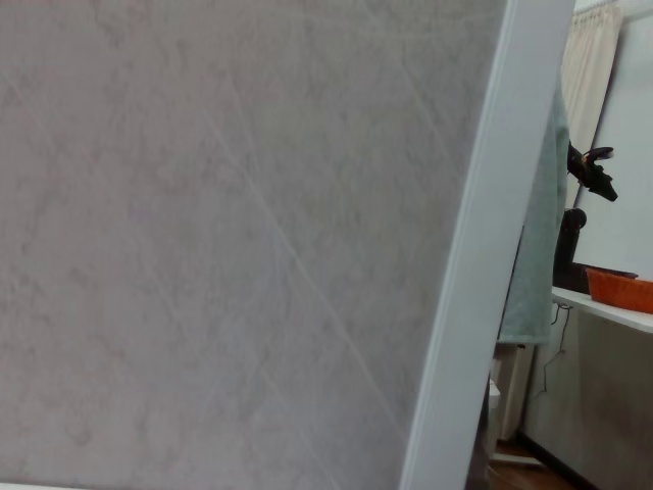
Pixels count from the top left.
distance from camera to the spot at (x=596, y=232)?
The spot at (x=596, y=232) sits about 3.039 meters away.
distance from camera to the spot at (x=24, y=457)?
The spot at (x=24, y=457) sits about 0.479 meters away.
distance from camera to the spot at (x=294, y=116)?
The spot at (x=294, y=116) sits about 0.490 meters away.
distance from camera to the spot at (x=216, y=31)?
The spot at (x=216, y=31) sits about 0.467 meters away.
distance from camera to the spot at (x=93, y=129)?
The spot at (x=93, y=129) sits about 0.455 meters away.
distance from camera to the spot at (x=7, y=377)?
The spot at (x=7, y=377) sits about 0.465 meters away.
